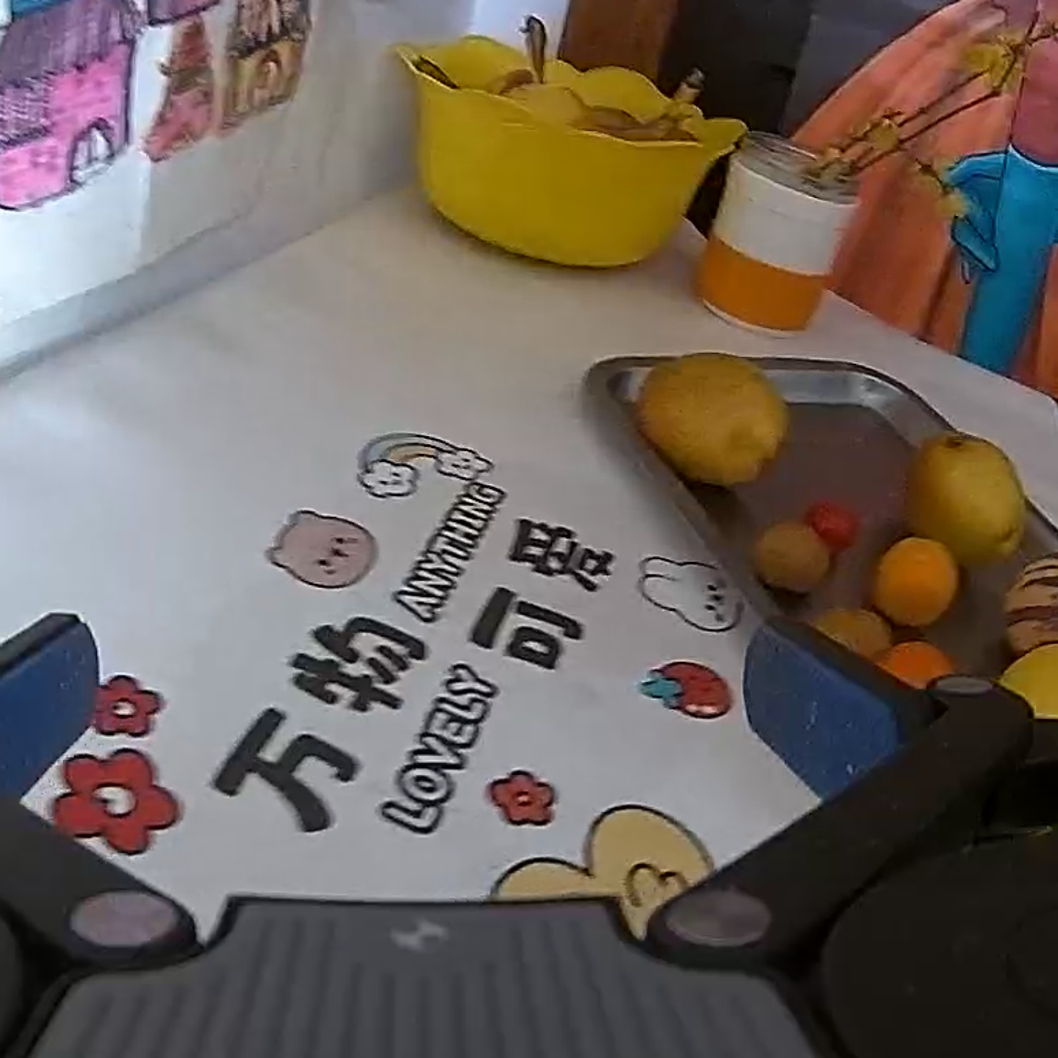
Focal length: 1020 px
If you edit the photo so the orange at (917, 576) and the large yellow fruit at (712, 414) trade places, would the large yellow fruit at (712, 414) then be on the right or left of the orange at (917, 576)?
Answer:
Right.
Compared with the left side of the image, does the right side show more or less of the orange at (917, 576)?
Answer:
More.
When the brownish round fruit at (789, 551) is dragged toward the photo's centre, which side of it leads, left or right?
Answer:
Left.
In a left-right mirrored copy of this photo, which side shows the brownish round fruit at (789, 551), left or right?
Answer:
Left.
